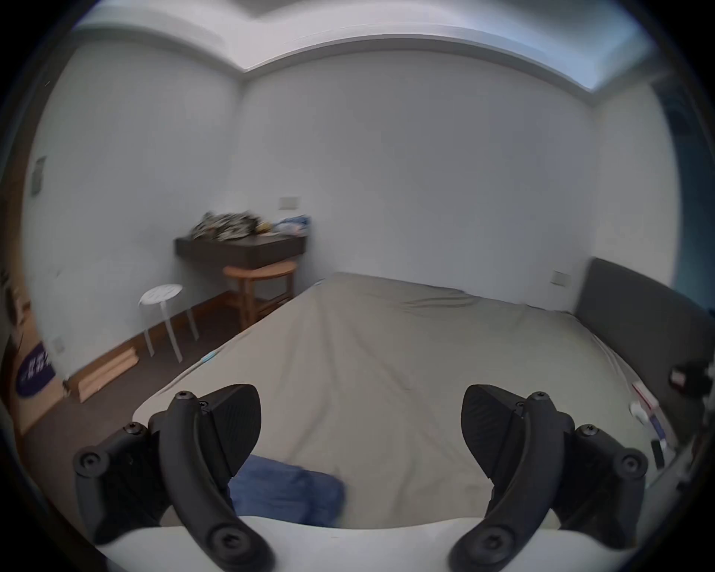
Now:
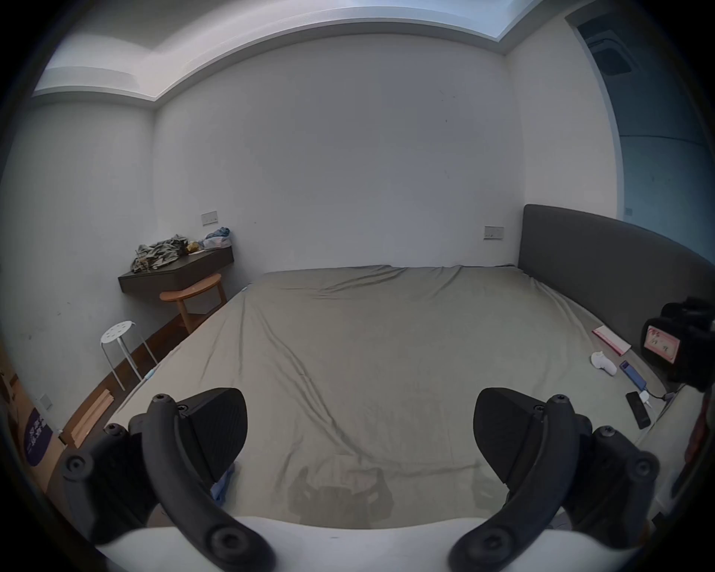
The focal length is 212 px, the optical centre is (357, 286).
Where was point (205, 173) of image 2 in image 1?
[291, 157]
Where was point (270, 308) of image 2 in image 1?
[353, 311]
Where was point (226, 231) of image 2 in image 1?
[305, 220]
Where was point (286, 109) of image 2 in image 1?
[389, 114]
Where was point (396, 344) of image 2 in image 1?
[488, 371]
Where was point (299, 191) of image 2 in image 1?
[391, 198]
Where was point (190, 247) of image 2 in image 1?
[261, 227]
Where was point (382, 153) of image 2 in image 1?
[477, 181]
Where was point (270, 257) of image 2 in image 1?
[345, 257]
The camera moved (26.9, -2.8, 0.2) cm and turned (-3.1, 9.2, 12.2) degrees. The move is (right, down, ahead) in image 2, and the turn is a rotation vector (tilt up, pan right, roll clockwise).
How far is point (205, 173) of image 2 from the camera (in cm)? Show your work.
Match in image 1: (291, 157)
Lens distortion: too large to triangulate
Estimated depth ≈ 125.8 cm
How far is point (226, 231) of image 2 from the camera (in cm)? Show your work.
Match in image 1: (305, 220)
Lens distortion: too large to triangulate
Estimated depth ≈ 137.8 cm
